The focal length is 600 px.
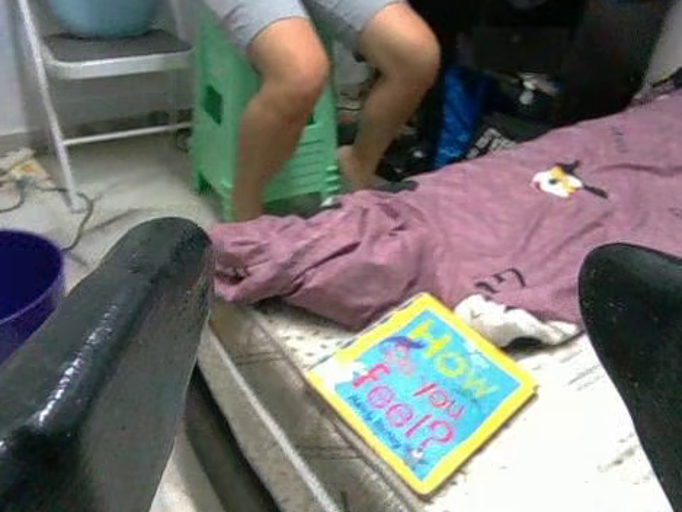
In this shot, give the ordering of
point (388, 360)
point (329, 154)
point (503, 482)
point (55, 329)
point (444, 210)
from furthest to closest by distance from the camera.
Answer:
point (329, 154), point (444, 210), point (388, 360), point (503, 482), point (55, 329)

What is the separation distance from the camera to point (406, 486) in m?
0.521

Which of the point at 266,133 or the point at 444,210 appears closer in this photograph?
the point at 444,210

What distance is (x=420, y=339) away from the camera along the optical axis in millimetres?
639

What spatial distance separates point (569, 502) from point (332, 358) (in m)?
0.255

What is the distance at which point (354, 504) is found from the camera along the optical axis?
0.548 m

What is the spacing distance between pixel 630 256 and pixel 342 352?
21.23 inches

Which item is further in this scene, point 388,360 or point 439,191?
point 439,191

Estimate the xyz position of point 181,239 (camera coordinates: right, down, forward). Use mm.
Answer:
(-24, -3, 89)

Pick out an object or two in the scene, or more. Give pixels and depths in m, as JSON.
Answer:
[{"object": "book", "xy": [422, 390], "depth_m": 0.592}]

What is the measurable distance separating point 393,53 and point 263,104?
0.295 metres

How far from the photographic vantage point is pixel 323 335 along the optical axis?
2.216ft

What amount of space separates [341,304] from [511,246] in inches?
11.11

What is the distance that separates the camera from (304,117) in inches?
43.37

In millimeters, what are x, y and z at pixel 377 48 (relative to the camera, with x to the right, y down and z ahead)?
(74, -426, 1186)

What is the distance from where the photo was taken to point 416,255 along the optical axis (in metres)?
0.703

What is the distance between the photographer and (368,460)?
543 mm

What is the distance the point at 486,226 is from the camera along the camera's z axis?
2.776 feet
